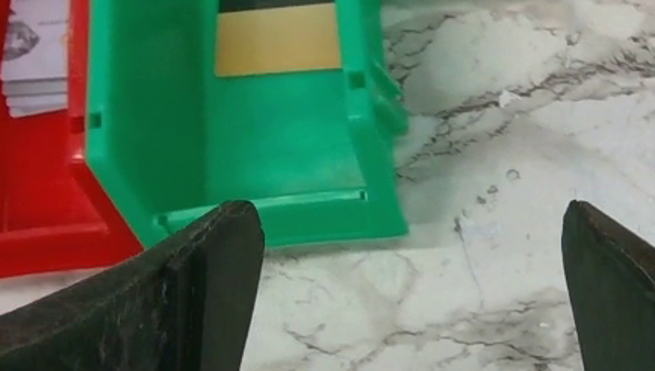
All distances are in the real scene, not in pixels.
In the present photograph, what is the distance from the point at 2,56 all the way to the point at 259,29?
15.0cm

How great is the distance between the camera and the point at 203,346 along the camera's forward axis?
0.392 feet

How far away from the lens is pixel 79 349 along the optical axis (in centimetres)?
8.1

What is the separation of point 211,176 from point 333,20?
0.102 m

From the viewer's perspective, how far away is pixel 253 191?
34.2 centimetres

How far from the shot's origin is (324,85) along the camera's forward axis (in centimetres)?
33.6

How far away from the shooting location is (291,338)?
1.074ft

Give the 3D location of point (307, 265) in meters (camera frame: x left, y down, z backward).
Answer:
(0.008, 0.038, -0.329)

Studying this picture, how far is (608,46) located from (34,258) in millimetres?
291

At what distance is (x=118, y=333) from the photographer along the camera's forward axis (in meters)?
0.090

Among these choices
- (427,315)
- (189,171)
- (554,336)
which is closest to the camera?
(554,336)

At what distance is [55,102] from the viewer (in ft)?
1.268

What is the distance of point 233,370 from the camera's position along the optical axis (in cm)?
13.7

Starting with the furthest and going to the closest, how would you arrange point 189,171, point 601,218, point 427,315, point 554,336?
point 189,171 > point 427,315 > point 554,336 > point 601,218

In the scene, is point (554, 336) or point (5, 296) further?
point (5, 296)

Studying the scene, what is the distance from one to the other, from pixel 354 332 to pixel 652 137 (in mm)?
165

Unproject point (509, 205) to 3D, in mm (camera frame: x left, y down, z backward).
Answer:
(-84, 9, -298)

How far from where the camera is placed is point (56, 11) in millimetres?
382

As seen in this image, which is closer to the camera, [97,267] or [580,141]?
[580,141]

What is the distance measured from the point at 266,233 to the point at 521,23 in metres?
0.156

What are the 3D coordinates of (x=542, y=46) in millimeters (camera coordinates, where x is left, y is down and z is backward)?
(-103, -67, -302)

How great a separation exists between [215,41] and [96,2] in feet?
0.253

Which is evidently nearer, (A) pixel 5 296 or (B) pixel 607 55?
(B) pixel 607 55
